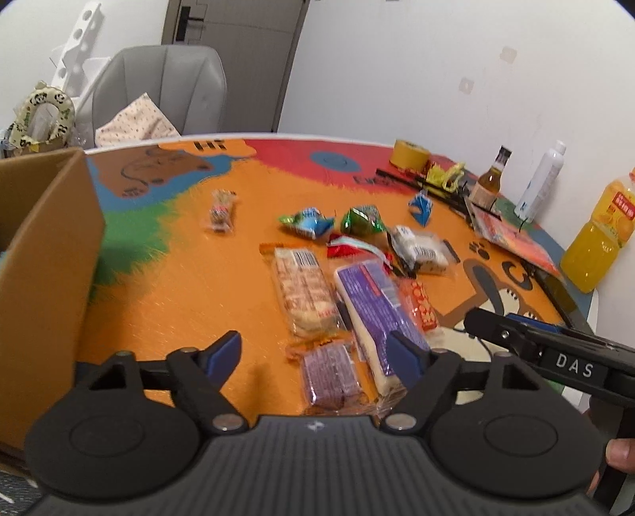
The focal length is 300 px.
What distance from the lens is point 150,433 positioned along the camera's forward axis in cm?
5.0

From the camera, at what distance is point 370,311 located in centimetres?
21.6

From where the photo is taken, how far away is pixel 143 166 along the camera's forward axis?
1.160ft

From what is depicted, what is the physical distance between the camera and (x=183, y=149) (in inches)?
16.50

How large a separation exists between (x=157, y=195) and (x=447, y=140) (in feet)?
3.08

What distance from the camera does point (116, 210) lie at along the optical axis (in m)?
0.27

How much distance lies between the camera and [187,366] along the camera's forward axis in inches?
3.36

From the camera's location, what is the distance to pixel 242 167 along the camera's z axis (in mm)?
407

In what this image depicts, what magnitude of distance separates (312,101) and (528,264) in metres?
1.54

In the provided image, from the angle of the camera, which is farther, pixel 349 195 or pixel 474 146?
pixel 474 146

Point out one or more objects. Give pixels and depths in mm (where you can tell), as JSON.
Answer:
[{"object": "painted table", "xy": [198, 285], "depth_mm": 228}, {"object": "biscuit packet", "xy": [303, 293], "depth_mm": 220}, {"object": "small purple packet", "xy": [331, 375]}, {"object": "long purple packet", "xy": [373, 313], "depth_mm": 215}, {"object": "cardboard box", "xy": [44, 277]}]

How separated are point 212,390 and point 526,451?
0.260ft

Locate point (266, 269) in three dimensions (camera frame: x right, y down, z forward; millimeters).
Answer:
(-42, 4, 263)

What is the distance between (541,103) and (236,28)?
1.70 m

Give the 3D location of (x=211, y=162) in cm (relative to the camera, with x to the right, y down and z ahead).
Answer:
(-15.2, -15.2, 40.1)

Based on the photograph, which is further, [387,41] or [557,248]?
[387,41]

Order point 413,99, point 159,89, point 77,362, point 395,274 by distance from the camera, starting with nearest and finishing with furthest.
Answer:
point 77,362, point 395,274, point 159,89, point 413,99

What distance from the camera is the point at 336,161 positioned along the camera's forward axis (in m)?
0.51
